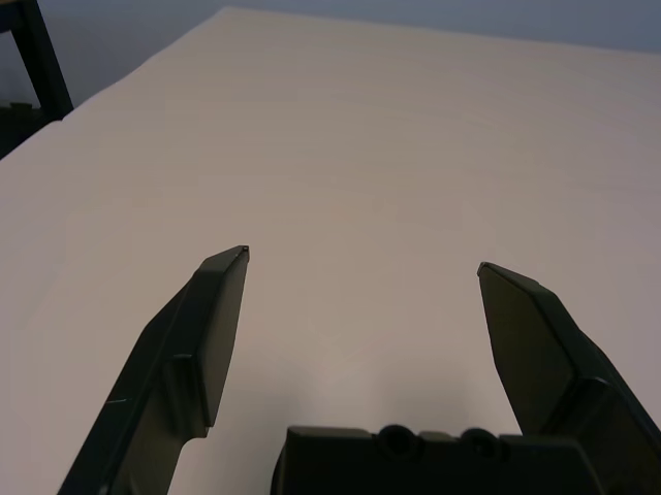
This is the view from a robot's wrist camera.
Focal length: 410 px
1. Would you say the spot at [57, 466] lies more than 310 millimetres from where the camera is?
no
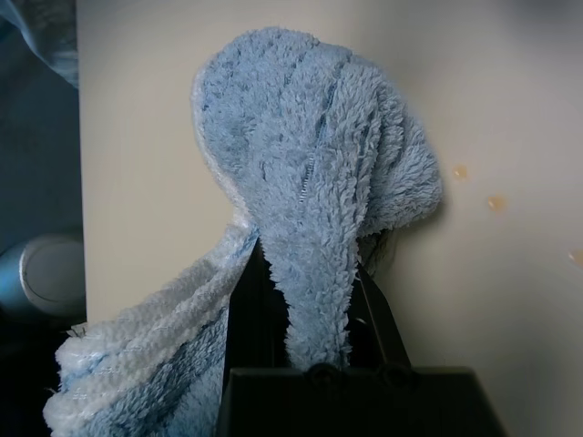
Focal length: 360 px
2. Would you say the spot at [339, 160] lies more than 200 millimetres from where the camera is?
no
